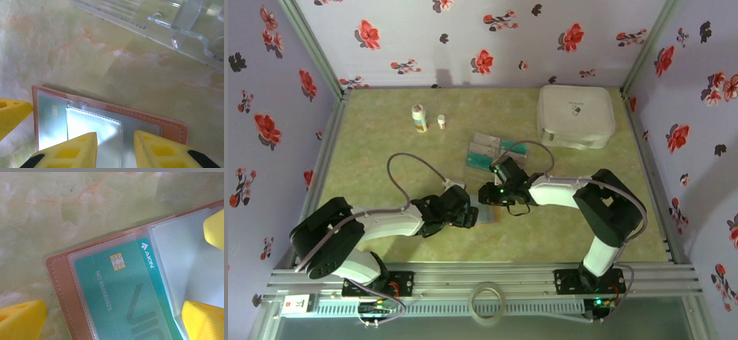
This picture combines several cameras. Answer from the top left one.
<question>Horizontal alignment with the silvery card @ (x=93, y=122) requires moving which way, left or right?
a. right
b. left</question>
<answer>b.</answer>
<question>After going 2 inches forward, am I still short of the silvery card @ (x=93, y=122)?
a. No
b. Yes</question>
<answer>a.</answer>
